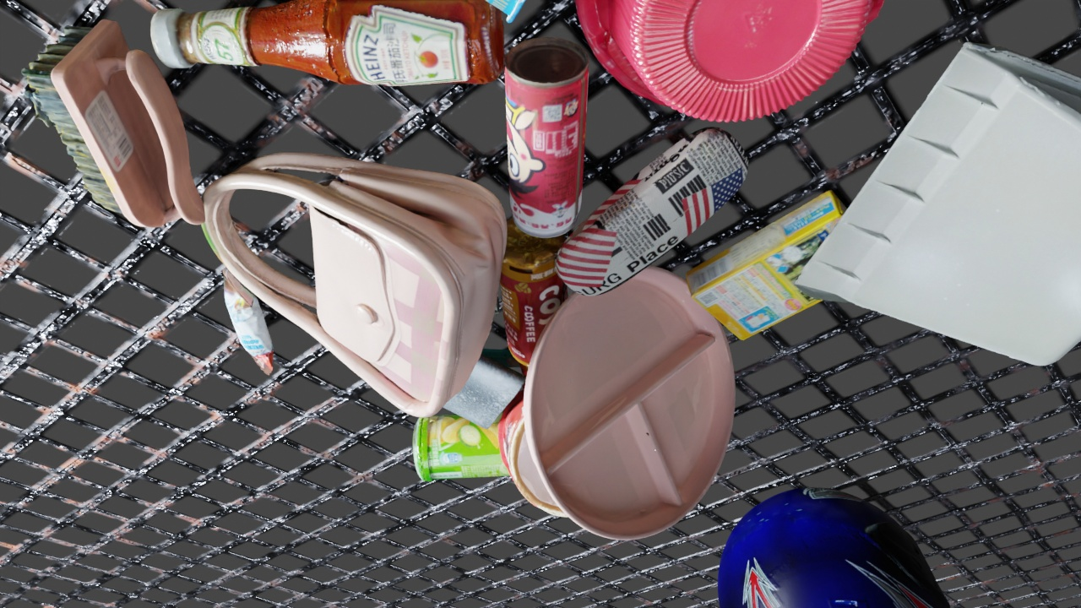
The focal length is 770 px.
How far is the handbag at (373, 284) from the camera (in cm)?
58.8
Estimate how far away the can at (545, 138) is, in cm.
53.2
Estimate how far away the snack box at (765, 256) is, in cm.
65.4
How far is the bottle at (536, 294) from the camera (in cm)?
66.2
